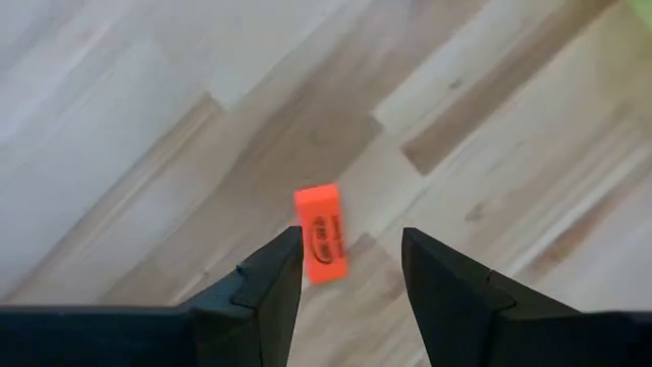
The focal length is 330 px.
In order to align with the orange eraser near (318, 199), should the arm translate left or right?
left
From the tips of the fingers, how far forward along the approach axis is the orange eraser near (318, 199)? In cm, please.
5.5 centimeters
